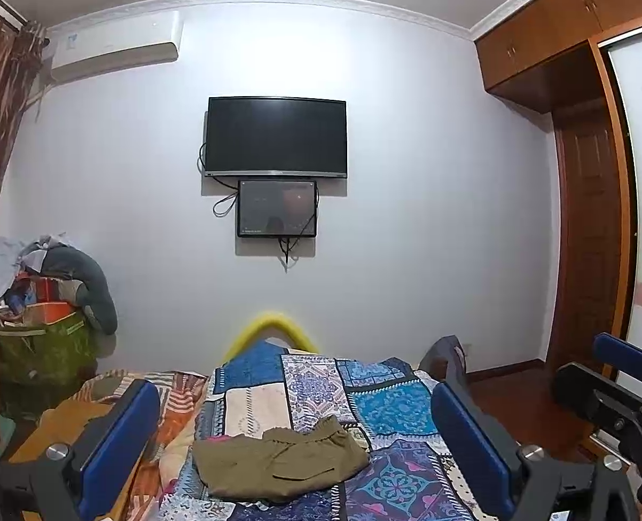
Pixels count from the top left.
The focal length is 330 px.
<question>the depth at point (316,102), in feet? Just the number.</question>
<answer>5.3</answer>
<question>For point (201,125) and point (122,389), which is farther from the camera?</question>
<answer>point (201,125)</answer>
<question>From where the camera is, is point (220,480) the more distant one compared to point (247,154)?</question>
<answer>No.</answer>
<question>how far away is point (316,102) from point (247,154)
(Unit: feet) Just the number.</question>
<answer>1.6</answer>
